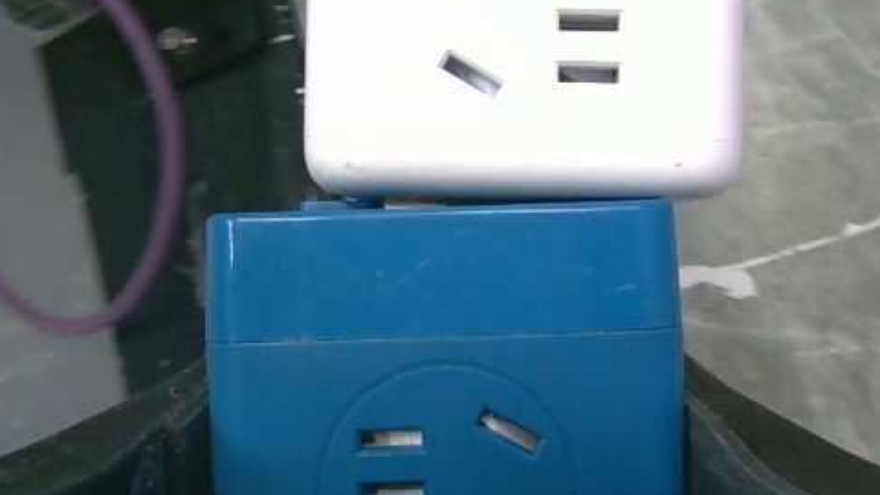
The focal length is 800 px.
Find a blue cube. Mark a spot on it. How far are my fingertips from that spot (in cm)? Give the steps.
Where the fingertips would meet: at (462, 336), depth ≈ 14.9 cm
Blue cube: at (448, 340), depth ≈ 9.5 cm
Ahead = object depth − fingertip depth = 9.5 − 14.9 = -5.4 cm
Right of the fingertips ≈ 0.0 cm
Down from the fingertips ≈ -0.6 cm
Distance = √(ahead² + right² + down²) = √((-5.4)² + 0.0² + (-0.6)²) = 5.4 cm
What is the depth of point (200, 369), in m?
0.11
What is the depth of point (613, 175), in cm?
9.7
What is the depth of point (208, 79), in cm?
34.2
